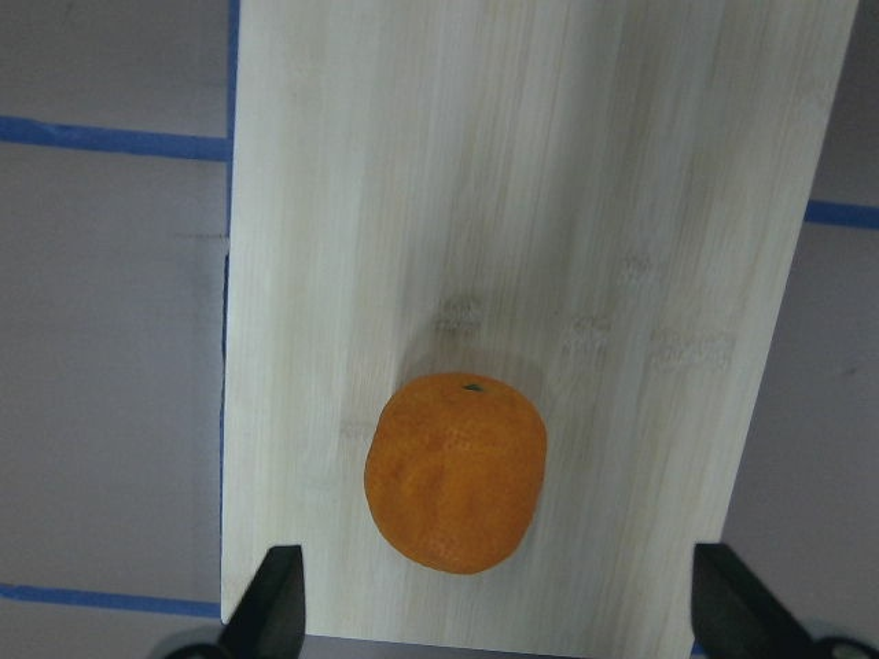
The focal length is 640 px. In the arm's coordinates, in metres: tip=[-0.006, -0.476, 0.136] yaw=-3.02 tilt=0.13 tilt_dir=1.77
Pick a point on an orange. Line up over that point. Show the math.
Orange: pixel (453, 479)
Spot straight below the gripper: (476, 443)
Error right in the picture ~ -0.009 m
Error up in the picture ~ -0.013 m
Picture right, in the arm's axes = (cos(yaw), sin(yaw)) = (cos(-3.02), sin(-3.02)) = (-0.993, -0.121)
Picture up, in the arm's axes = (-sin(yaw), cos(yaw)) = (0.121, -0.993)
Move = error right * picture right + error up * picture up = -0.009 * (-0.993, -0.121) + (-0.013) * (0.121, -0.993) = (0.007, 0.014) m
Target = tip + move = (-0.006, -0.476) + (0.007, 0.014) = (0.001, -0.462) m
Distance to move = sqrt(0.007**2 + 0.014**2) = 0.016 m
Already lined up (within 0.02 m)? 0.016 < 0.02, so yes
